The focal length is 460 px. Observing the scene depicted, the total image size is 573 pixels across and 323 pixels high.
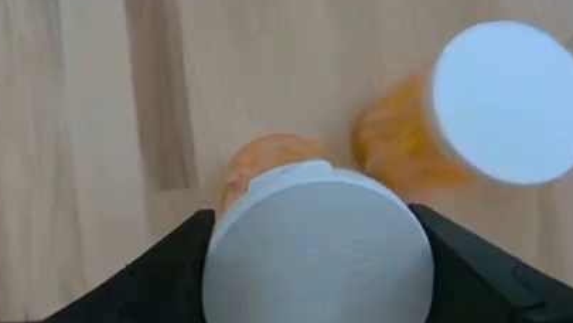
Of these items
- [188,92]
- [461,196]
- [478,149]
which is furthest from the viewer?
[461,196]

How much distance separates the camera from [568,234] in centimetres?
20.2

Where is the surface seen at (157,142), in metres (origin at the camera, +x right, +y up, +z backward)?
(-0.089, 0.013, -0.310)

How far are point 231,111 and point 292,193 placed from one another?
0.10 metres

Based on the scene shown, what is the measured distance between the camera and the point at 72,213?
291 millimetres

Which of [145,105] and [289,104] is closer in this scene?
[289,104]

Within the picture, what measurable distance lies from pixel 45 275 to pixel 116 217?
0.06m

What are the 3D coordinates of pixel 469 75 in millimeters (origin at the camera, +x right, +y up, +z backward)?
(48, 22, -123)

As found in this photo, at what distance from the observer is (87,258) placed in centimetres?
28.9

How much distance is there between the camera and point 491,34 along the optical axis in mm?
126

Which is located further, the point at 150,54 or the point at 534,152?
the point at 150,54

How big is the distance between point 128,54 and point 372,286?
277 mm

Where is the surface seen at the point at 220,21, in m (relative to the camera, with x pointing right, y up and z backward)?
(-0.026, 0.055, -0.177)

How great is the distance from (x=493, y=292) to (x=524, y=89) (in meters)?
0.07

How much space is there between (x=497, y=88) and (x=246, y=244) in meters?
0.08

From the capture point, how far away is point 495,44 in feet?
0.41

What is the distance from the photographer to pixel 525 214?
0.653 feet

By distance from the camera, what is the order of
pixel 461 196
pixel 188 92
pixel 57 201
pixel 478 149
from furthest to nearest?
pixel 57 201 → pixel 461 196 → pixel 188 92 → pixel 478 149

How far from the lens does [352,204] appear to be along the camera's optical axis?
0.276 feet

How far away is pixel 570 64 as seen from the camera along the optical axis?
129mm

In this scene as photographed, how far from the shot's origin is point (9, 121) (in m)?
0.29

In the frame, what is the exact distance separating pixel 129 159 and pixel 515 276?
0.27m

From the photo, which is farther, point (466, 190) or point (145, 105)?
point (145, 105)
